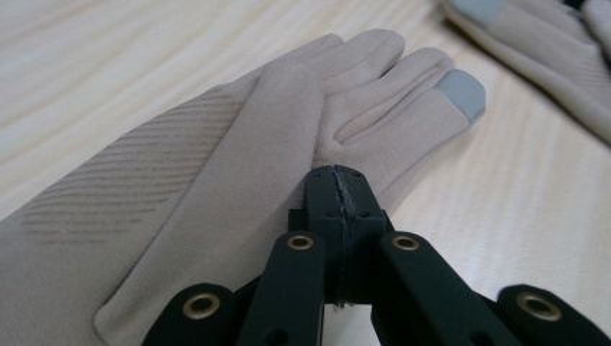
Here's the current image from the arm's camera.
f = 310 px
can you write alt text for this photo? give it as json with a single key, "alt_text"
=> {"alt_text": "a black gripper closed over a beige glove with a grey-blue fingertip, lying on a pale wood-grain surface"}
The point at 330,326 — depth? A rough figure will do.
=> I'd estimate 0.10 meters.
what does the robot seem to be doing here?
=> picking up a glove
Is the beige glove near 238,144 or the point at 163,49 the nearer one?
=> The beige glove near 238,144 is nearer the lens.
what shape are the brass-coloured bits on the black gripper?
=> they're small round rings with a hole in the middle.
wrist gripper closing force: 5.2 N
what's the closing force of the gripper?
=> 5.2 N
